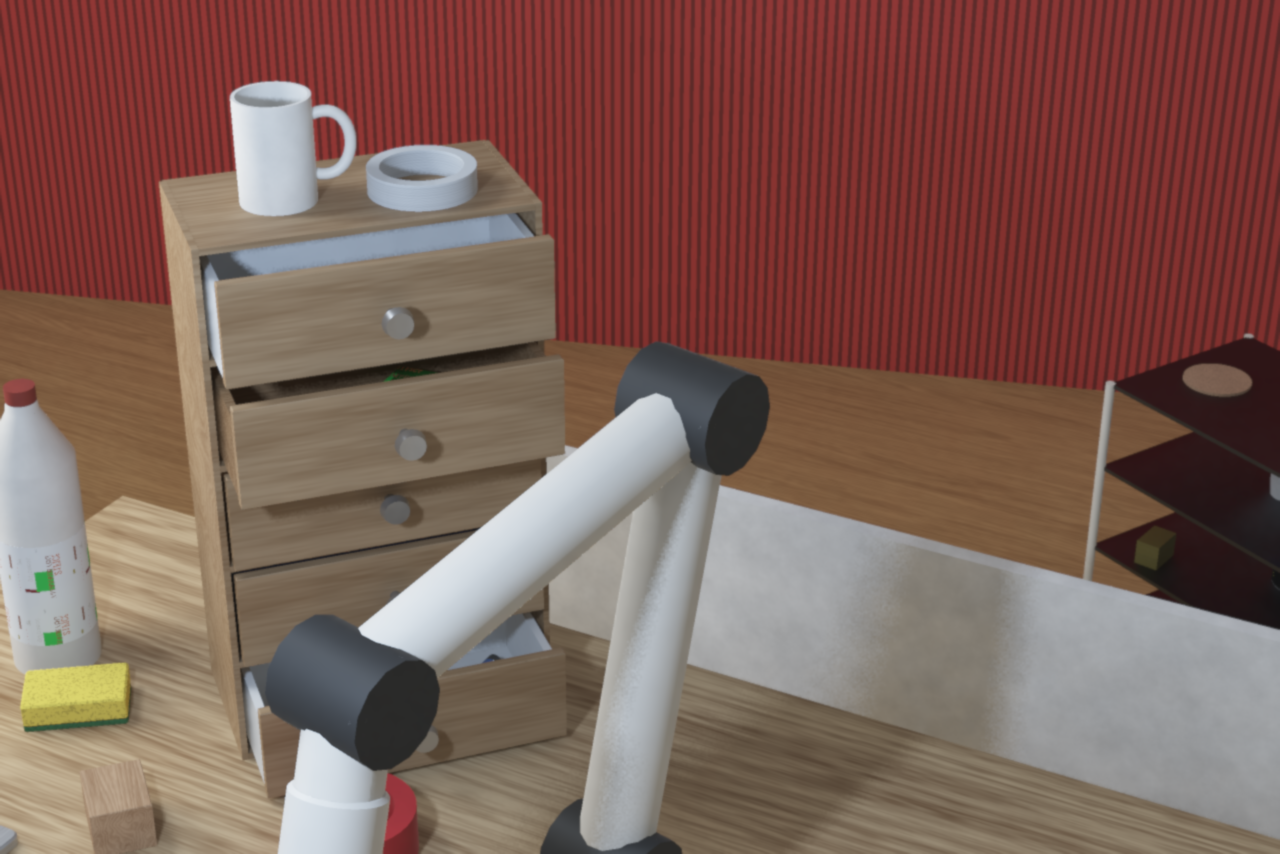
The bottle at column 43, row 540 is at a depth of 2.15 meters.
The sponge at column 76, row 697 and the mug at column 281, row 147 sit about 0.61 meters from each other.
The distance between the lens and the spot at column 126, row 515 is 2.51 meters.
In camera coordinates, the block at column 118, row 808 has a depth of 1.97 meters.
The estimated distance from the spot at column 927, row 322 to the bottle at column 43, row 540 is 2.69 meters.
From where the picture was taken, the spot at column 927, row 322 is about 4.55 meters away.
Measured from the camera, the spot at column 448, row 690 is 2.06 meters away.
